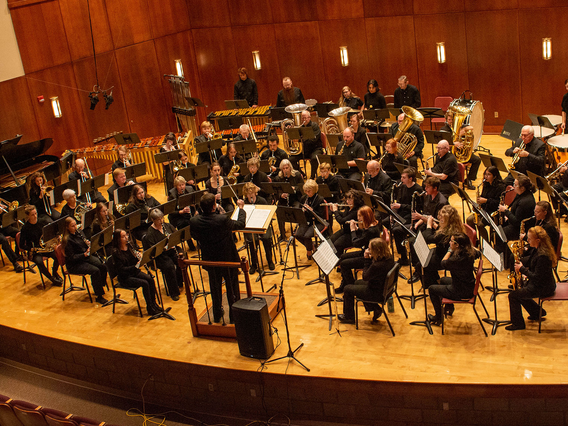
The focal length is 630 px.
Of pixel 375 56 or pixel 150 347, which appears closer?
pixel 150 347

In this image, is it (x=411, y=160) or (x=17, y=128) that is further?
(x=17, y=128)

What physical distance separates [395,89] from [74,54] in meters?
6.59

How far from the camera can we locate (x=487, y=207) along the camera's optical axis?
8.02 meters

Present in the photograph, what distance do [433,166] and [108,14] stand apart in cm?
774

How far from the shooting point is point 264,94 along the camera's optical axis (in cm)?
1532

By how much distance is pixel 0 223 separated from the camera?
9.84 m

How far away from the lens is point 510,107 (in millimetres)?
12788

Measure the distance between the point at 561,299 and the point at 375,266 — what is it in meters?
1.84

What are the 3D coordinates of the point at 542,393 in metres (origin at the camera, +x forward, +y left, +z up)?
(5.59, -2.31, -1.62)

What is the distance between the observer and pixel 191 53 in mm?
15517

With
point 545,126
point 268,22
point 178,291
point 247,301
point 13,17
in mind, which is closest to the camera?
point 247,301

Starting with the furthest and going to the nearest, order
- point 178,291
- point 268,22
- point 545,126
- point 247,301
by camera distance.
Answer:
point 268,22, point 545,126, point 178,291, point 247,301

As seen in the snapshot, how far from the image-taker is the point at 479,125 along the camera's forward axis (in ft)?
35.2

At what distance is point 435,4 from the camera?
12.8 m

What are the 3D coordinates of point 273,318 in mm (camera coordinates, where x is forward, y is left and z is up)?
(7267, 117, -1209)

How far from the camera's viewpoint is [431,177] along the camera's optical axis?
778cm

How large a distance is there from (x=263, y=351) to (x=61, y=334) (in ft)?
8.94

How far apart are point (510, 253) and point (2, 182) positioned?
817 centimetres

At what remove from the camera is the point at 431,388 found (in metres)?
5.84

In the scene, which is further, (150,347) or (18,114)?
(18,114)

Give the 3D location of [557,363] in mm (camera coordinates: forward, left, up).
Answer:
(5876, -2573, -1414)

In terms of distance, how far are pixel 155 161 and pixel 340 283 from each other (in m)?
3.79
